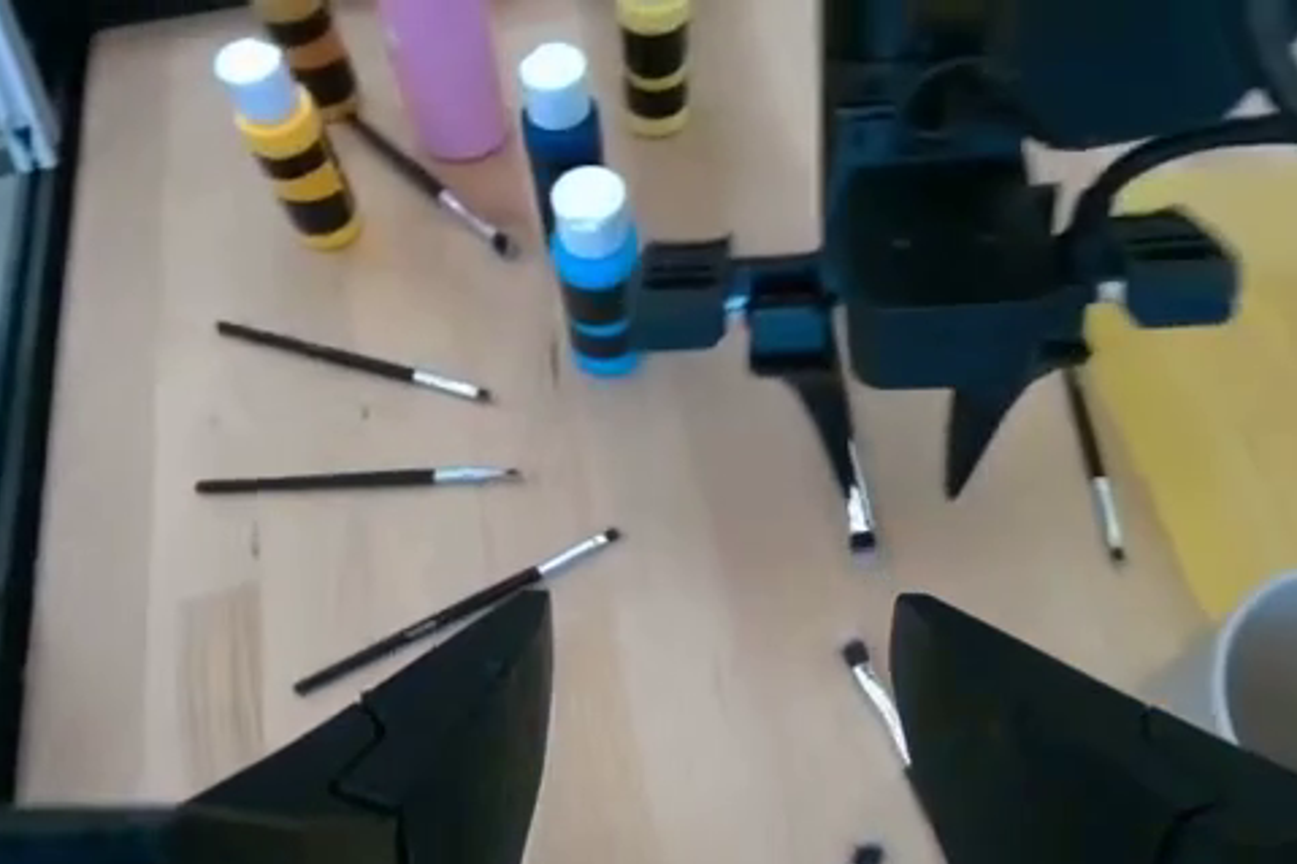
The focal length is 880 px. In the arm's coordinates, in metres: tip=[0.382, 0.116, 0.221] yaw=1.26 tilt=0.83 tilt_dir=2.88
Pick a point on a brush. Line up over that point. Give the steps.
Brush: pixel (856, 505)
Going straight down, the gripper lands at: (713, 821)
Offset right in the image ≈ 0.061 m
Offset up in the image ≈ 0.117 m
Image right, in the arm's axes = (cos(yaw), sin(yaw)) = (cos(1.26), sin(1.26)) = (0.306, 0.952)
Image up, in the arm's axes = (-sin(yaw), cos(yaw)) = (-0.952, 0.306)
Move = offset right · image right + offset up · image up = 0.061 · (0.306, 0.952) + 0.117 · (-0.952, 0.306) = (-0.093, 0.094) m
Target = tip + move = (0.382, 0.116) + (-0.093, 0.094) = (0.289, 0.210) m
Length of the move = √((-0.093)² + 0.094²) = 0.132 m
Lined up before the move (within 0.02 m)? 0.132 ≥ 0.02, so no
